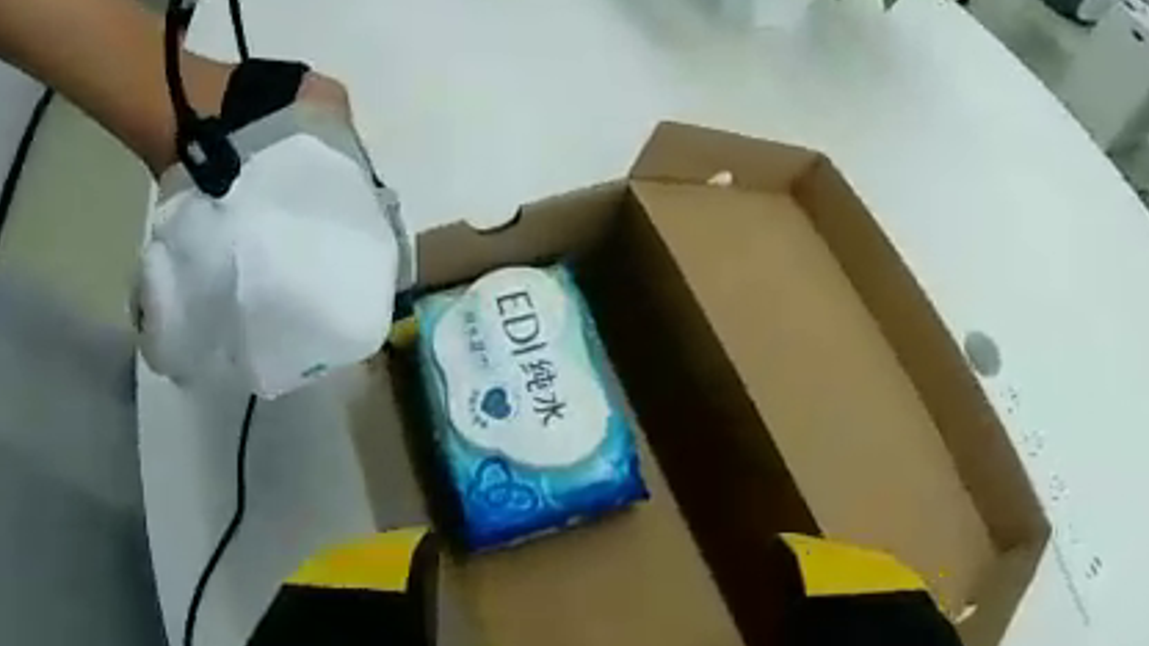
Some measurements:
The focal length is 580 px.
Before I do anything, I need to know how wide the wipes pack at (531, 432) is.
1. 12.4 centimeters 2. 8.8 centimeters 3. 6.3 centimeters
2. 8.8 centimeters
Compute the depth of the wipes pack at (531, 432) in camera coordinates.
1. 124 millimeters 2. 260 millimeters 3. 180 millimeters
2. 260 millimeters
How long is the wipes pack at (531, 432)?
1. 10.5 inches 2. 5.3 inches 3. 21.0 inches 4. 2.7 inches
2. 5.3 inches
